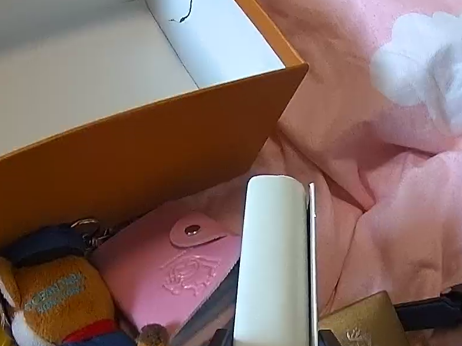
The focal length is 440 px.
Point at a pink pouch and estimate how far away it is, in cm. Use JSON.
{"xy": [166, 260], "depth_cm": 24.6}
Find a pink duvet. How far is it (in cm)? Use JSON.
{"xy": [461, 77], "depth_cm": 30.0}
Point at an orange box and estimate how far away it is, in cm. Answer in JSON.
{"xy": [16, 77], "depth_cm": 29.6}
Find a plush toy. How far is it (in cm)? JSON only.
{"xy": [62, 310], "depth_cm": 20.4}
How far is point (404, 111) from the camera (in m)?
0.298
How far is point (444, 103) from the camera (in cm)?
30.8
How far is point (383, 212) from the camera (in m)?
0.300
